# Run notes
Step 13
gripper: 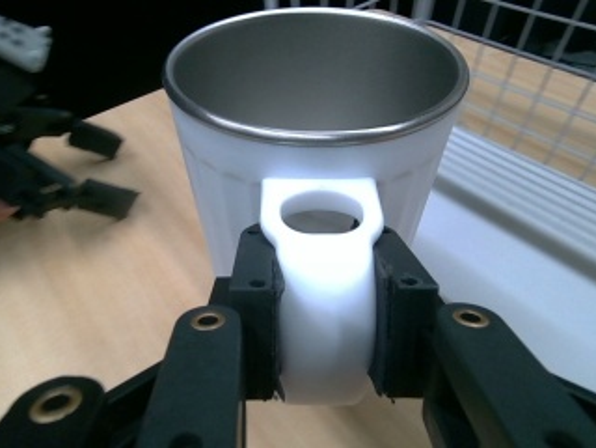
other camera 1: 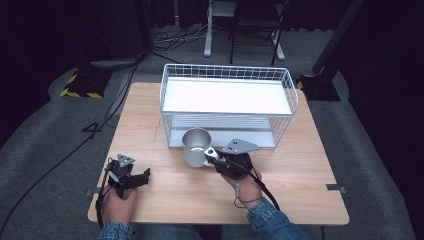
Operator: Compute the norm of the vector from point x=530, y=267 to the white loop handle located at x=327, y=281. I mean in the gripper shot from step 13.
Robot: 22.1 cm.
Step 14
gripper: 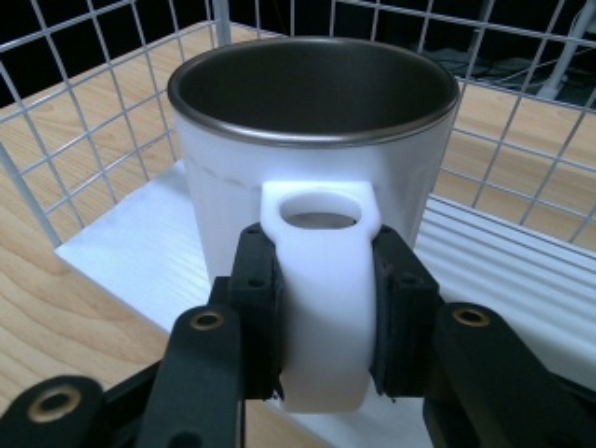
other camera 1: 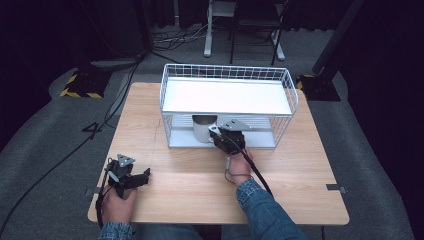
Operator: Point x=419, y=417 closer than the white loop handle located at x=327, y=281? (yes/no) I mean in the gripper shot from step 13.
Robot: No.
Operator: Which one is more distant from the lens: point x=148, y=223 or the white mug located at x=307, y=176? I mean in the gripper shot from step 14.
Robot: Point x=148, y=223.
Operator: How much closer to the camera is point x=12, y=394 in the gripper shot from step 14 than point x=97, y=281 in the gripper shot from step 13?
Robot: 8.6 cm.
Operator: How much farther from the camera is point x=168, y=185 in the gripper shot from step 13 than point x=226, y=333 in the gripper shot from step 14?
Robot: 26.1 cm.
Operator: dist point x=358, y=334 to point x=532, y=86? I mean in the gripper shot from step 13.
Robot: 43.8 cm.
